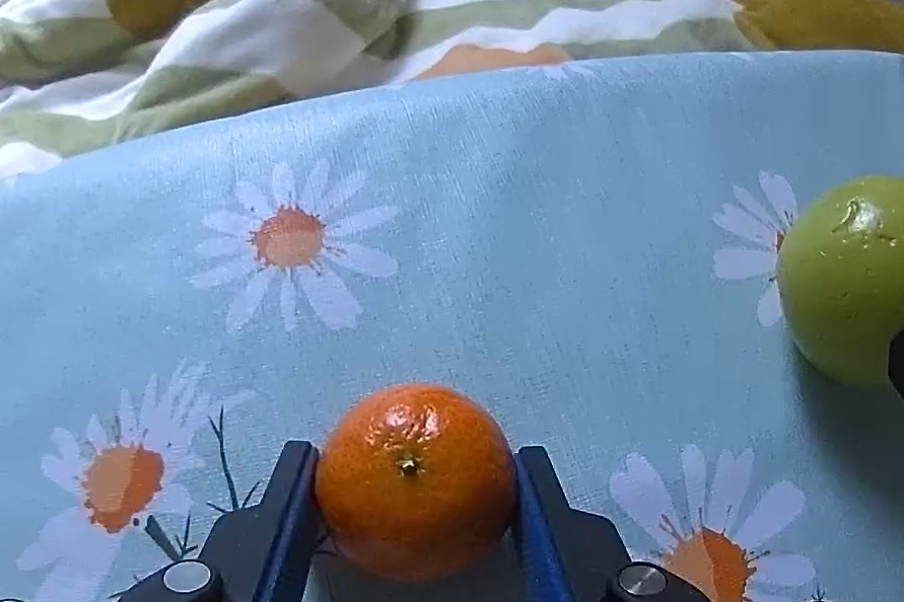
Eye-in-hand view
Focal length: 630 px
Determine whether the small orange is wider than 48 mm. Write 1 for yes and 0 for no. 0
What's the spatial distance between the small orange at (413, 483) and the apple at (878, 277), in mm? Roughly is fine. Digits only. 106
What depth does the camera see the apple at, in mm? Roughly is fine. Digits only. 107
